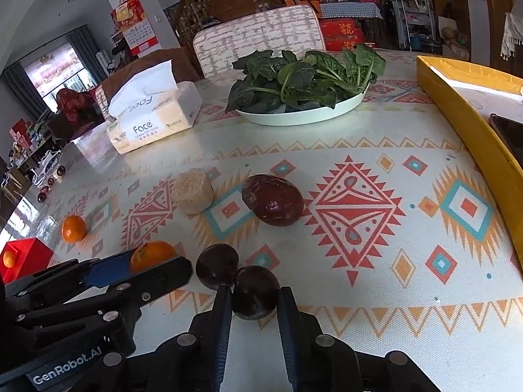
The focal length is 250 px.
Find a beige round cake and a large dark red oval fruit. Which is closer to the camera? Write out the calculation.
Beige round cake: pixel (194, 191), depth ≈ 18.6 cm
Large dark red oval fruit: pixel (273, 200), depth ≈ 14.8 cm
Compare the depths: 14.8 < 18.6
Closer: large dark red oval fruit
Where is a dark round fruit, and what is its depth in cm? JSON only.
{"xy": [255, 291], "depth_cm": 11.6}
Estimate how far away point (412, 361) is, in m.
0.060
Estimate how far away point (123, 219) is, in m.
0.238
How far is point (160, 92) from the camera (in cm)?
30.2
